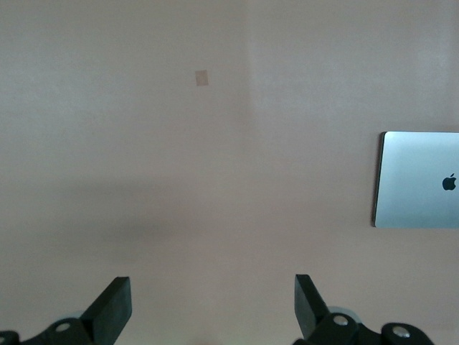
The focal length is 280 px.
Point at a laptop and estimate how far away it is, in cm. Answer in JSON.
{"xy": [417, 190], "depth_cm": 59.8}
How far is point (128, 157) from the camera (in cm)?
57.7
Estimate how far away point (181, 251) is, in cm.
61.3
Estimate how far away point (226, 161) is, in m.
0.58
